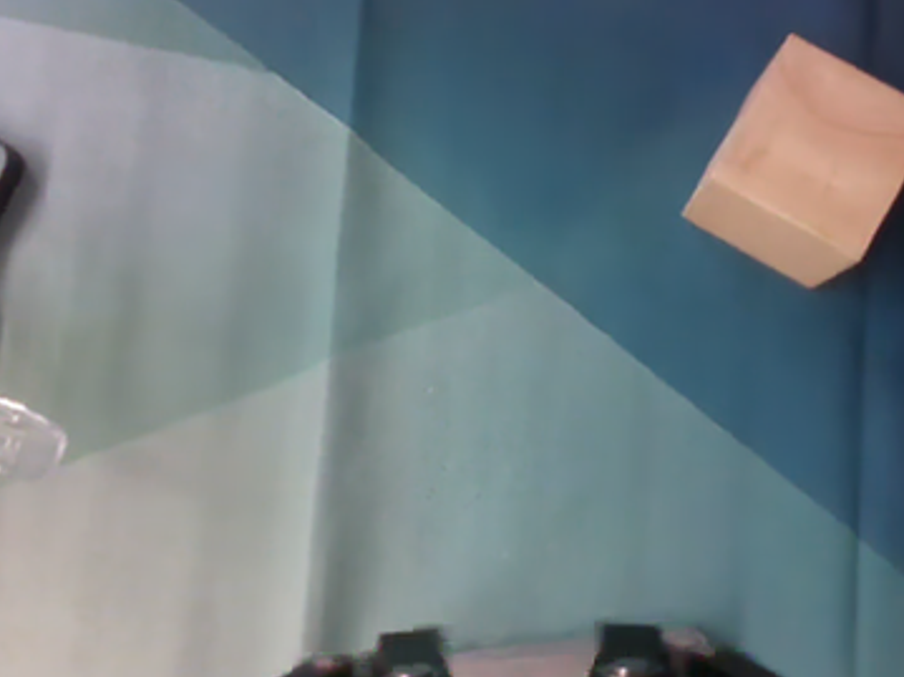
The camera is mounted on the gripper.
Q1. What's the tan wooden cube at (822, 147)'s width (mm)? A rough figure will do.
A1. 59 mm.

Q2. Guess how far the tan wooden cube at (822, 147) is from the lens. (in mm) A rough figure will do.
A2. 390 mm.

